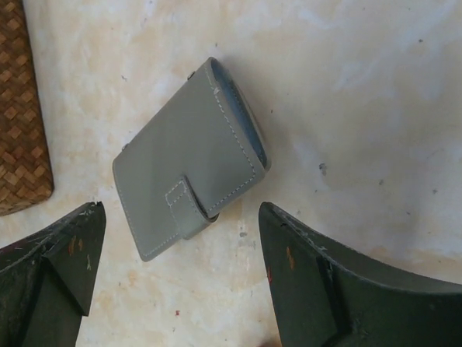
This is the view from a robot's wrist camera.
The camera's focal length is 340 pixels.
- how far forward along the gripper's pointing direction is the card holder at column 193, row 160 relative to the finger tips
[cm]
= 3.5
